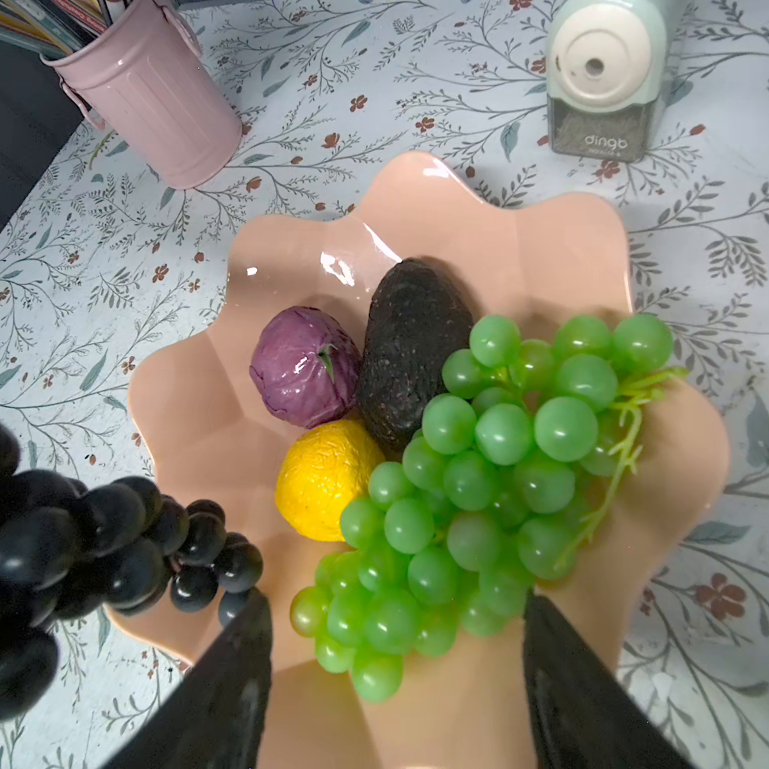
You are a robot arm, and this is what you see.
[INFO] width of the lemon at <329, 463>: 3.9 cm
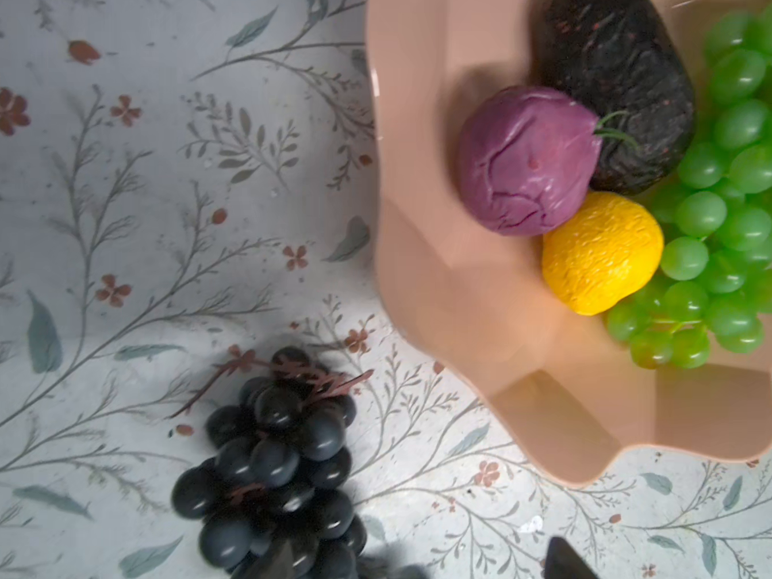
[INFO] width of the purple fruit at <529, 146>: 5.4 cm
